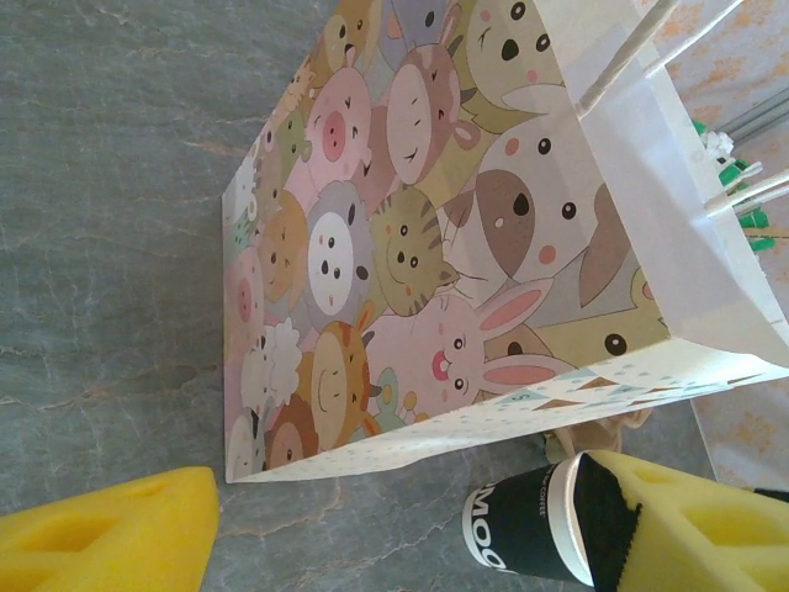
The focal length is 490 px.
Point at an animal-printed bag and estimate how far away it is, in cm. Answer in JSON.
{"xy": [466, 264], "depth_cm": 15.9}
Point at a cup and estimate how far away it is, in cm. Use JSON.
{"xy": [522, 529], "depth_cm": 33.4}
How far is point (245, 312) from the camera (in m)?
0.309
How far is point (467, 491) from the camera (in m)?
0.405
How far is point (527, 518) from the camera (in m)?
0.332
